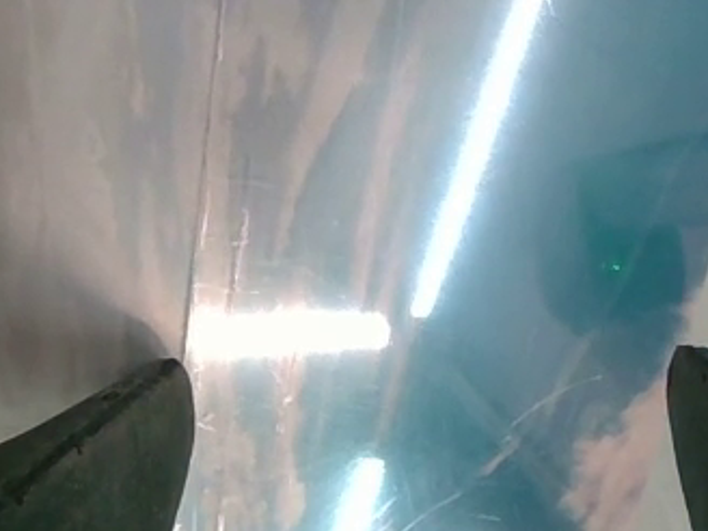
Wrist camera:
(1) what is distance between the spot at (x=70, y=229) and the spot at (x=31, y=180)
Use centimeters. Return JSON.
Solution: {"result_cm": 1.0}
(2) what is distance between the spot at (x=91, y=221) and the spot at (x=318, y=471)
Use centimeters. Return JSON.
Solution: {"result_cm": 8.0}
(3) what is distance between the spot at (x=603, y=415) and the spot at (x=175, y=132)
Use centimeters. Return JSON.
Solution: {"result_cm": 15.9}
(4) What is the distance between the camera and the spot at (x=175, y=132)? Use centimeters. Return JSON.
Solution: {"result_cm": 13.2}
(5) Which of the two, the spot at (x=262, y=385) or the spot at (x=70, y=229), is further from the camera? Return JSON.
Solution: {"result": "spot at (x=262, y=385)"}
(6) The spot at (x=318, y=471) — depth? Use centimeters. Return JSON.
Solution: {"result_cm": 18.8}
(7) Distance of the spot at (x=91, y=221) from the lens? Use centimeters. Return JSON.
Solution: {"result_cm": 13.2}
